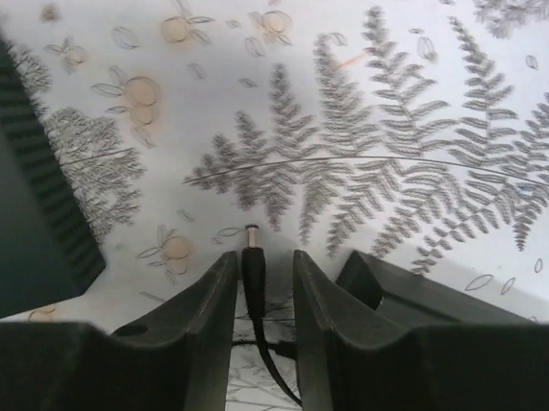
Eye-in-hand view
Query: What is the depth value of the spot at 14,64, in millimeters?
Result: 126 millimeters
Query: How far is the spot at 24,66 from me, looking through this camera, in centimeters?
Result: 12.7 centimeters
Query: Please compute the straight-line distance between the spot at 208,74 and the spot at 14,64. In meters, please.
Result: 0.065 meters
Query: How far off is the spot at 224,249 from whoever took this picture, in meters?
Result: 0.150 meters
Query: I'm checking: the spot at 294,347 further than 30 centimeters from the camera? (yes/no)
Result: No
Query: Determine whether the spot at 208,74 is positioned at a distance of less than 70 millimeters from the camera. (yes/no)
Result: No
